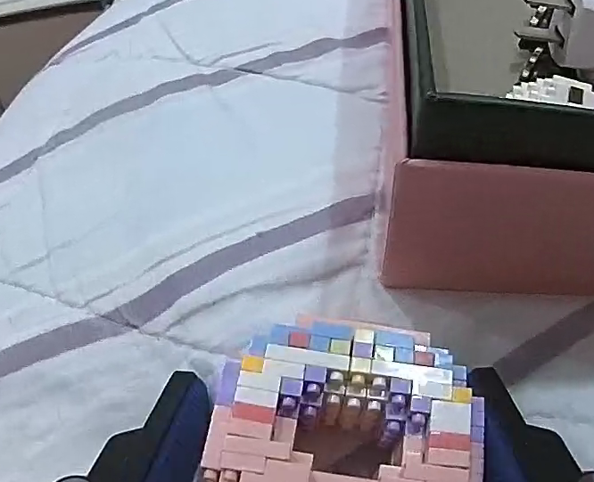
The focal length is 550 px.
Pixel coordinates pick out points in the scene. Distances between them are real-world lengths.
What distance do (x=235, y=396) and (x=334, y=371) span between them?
0.019 m

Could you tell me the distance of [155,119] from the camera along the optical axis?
0.558ft

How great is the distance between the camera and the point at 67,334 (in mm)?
127

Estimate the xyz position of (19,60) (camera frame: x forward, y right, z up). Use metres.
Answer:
(0.868, -0.506, 0.325)

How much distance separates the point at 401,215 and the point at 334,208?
37 mm

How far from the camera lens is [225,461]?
0.089m

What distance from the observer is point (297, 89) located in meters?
0.176

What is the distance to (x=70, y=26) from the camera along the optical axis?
81.2 cm

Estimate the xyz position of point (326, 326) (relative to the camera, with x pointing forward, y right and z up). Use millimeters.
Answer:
(107, 6, -17)

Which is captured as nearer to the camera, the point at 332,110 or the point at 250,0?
the point at 332,110

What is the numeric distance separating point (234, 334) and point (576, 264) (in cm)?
8.2

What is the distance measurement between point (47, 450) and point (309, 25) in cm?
16.7

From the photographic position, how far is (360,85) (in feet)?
0.583

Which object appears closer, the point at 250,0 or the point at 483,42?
the point at 483,42

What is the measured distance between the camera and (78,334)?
0.418 ft

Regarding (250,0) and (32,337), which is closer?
(32,337)

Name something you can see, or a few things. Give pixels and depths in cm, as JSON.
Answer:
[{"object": "striped quilt", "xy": [163, 190], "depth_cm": 15.2}, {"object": "pink brick model", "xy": [337, 479], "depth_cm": 8.7}]

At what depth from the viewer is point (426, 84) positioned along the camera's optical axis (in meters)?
0.091
